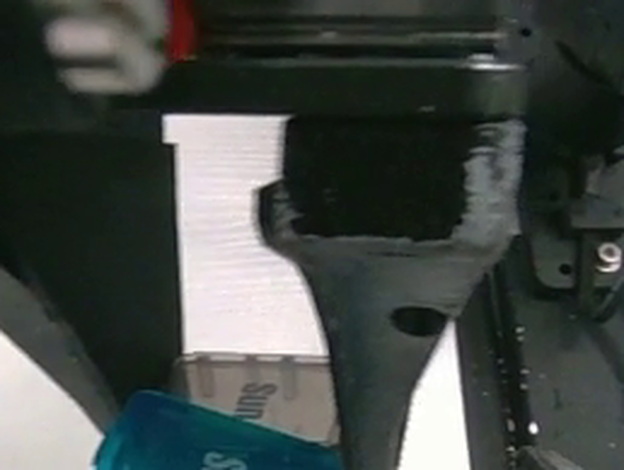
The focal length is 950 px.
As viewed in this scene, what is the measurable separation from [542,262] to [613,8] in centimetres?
12.5

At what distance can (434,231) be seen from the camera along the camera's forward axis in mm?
89

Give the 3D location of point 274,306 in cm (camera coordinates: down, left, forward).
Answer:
(3.5, 1.8, 45.1)

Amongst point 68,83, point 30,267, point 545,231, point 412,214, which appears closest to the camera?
point 68,83

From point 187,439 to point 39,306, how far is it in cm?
4.0

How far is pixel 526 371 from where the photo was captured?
0.445 meters

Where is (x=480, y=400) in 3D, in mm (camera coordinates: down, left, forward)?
(78, -78, 442)

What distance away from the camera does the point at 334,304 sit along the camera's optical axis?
5.12 inches

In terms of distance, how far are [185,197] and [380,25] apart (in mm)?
388

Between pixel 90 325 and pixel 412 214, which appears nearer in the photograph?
pixel 412 214

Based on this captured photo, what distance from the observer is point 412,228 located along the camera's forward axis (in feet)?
0.294

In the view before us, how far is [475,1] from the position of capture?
0.091 m

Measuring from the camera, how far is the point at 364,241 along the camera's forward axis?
0.091m

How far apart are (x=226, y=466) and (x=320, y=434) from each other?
0.79 inches

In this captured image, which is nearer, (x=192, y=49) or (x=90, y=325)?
(x=192, y=49)

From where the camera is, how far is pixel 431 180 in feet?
0.294

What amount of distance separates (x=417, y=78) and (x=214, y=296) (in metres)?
0.369

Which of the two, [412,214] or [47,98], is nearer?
[47,98]

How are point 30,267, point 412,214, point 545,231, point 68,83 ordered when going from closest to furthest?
point 68,83 → point 412,214 → point 30,267 → point 545,231

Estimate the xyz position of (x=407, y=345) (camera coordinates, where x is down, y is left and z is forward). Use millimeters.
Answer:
(16, -14, 139)

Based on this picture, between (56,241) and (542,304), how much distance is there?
0.352 metres

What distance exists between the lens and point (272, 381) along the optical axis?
18.6cm

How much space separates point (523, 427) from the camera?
434 mm
